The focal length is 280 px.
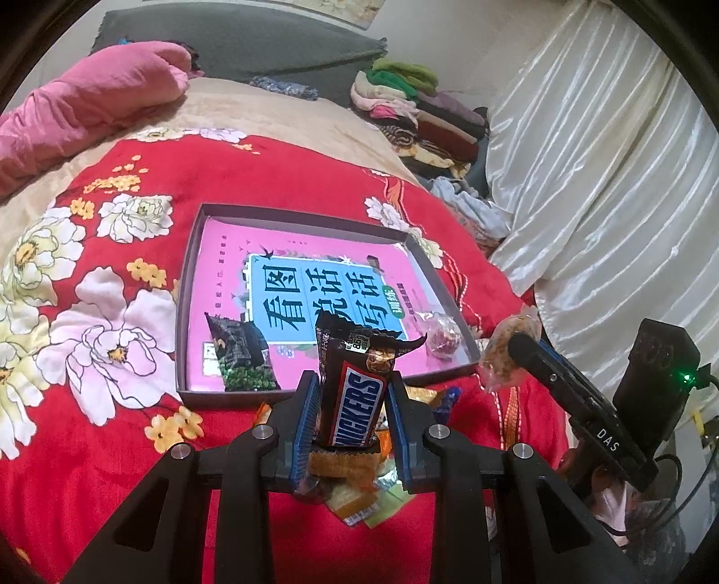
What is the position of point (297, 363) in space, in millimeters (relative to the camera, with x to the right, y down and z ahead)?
(-49, 48, 233)

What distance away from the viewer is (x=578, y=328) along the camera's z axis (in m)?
1.131

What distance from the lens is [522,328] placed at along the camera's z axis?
0.162 metres

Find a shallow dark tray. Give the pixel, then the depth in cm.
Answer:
(186, 281), 21.5 cm

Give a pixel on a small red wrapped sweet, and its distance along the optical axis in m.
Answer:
(443, 335), 0.289 m

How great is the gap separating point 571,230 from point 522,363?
1.472 meters

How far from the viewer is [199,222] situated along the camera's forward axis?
0.870 feet

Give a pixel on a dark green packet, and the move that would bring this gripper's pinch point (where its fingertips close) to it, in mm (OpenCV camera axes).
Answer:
[241, 359], offset (-79, 2, 51)

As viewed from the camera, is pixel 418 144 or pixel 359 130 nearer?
pixel 359 130

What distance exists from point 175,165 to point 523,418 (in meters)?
0.639

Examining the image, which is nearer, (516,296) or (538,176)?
(516,296)

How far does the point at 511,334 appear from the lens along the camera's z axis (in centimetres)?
16.5

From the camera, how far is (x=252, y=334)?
206mm

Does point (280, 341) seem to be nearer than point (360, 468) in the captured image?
No

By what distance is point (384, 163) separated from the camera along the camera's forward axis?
2.573ft

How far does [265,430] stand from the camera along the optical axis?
0.078m

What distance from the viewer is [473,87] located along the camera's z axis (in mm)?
1481

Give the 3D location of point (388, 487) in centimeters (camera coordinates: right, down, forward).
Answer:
(2.8, 14.8, 19.4)

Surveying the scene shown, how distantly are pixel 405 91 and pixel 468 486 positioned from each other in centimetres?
191.9

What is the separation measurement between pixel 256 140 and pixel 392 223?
1.185 feet
